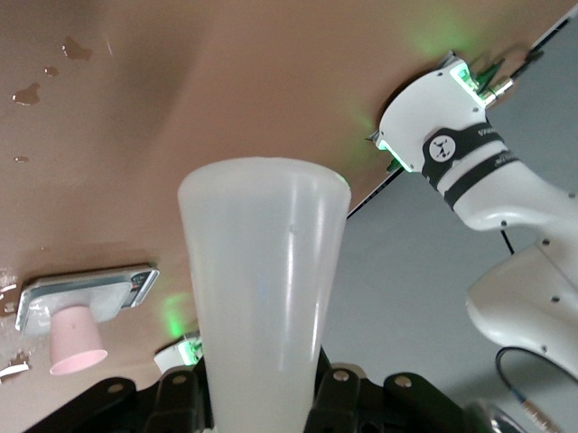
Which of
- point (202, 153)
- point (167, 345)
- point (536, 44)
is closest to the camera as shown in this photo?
point (202, 153)

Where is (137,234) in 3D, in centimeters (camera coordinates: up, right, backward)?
(-2.5, -24.2, -54.9)

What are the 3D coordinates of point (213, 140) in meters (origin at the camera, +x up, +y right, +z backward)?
(0.100, -0.100, -0.451)

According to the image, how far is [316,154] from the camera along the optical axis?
0.59m

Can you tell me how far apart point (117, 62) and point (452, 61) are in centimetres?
47.5

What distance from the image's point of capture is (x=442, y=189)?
0.53 metres

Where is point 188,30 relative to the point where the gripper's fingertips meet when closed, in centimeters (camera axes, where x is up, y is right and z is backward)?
(23.2, -8.3, -15.4)

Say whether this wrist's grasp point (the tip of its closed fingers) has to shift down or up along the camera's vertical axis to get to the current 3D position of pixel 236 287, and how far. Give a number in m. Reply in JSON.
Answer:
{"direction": "up", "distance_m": 0.036}

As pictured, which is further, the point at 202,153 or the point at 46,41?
the point at 202,153

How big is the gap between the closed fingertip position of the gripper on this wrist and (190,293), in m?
0.75

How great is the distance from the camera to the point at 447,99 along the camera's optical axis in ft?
1.69

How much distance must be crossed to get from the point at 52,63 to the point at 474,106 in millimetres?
520

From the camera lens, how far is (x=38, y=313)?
0.53 m

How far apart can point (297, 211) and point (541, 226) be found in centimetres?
44.2

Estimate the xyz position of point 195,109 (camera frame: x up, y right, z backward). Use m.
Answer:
(0.124, -0.109, -0.397)

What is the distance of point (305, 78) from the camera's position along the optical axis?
1.428 feet

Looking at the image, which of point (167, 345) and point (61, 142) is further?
point (167, 345)

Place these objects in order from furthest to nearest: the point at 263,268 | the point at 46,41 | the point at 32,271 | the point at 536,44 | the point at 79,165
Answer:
the point at 536,44
the point at 32,271
the point at 79,165
the point at 46,41
the point at 263,268

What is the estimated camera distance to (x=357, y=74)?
18.62 inches

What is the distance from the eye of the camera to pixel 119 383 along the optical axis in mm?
112

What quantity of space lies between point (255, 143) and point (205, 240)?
1.279 feet

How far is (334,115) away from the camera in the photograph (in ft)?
1.72

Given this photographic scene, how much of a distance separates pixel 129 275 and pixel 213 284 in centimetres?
53.8

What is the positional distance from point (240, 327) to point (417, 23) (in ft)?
1.53

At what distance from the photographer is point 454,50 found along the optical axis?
52.8 centimetres

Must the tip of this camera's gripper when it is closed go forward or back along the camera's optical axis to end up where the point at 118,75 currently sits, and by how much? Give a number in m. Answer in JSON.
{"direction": "forward", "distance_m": 0.159}

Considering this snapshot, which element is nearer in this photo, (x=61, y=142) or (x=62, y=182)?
(x=61, y=142)
